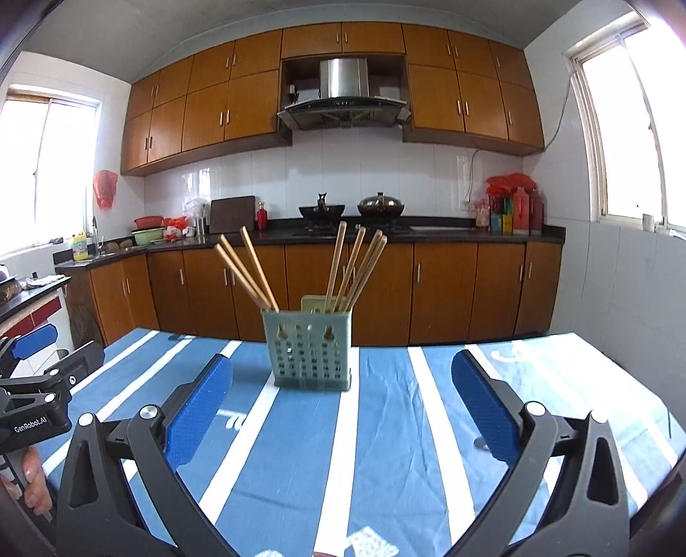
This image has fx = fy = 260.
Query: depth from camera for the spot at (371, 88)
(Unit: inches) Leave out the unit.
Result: 70.3
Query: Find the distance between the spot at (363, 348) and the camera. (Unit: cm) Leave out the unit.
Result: 54.6
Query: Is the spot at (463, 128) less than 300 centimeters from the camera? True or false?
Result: True
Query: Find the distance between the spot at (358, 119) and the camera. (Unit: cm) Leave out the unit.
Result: 169.3
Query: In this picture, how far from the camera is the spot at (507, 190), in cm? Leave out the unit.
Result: 167.0
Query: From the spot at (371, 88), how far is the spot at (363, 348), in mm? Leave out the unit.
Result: 2140
